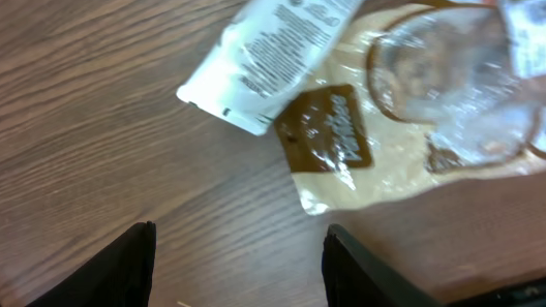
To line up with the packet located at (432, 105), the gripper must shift right.
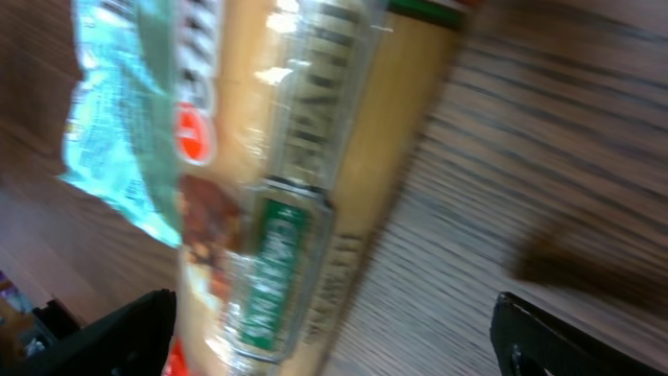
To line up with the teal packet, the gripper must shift left.
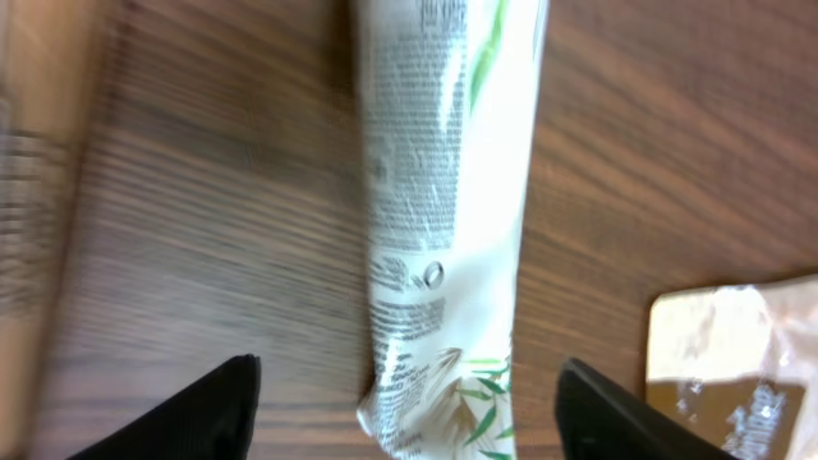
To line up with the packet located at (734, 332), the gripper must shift right.
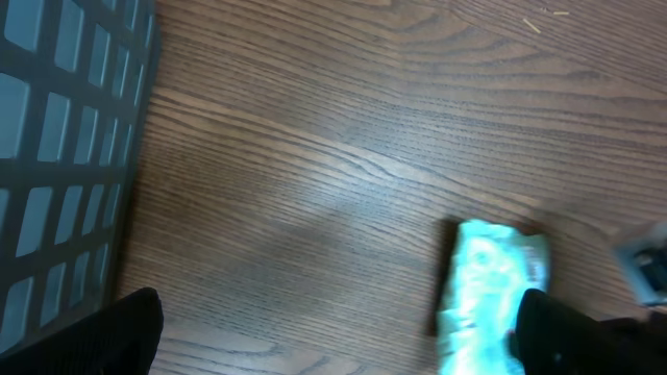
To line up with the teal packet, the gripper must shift right.
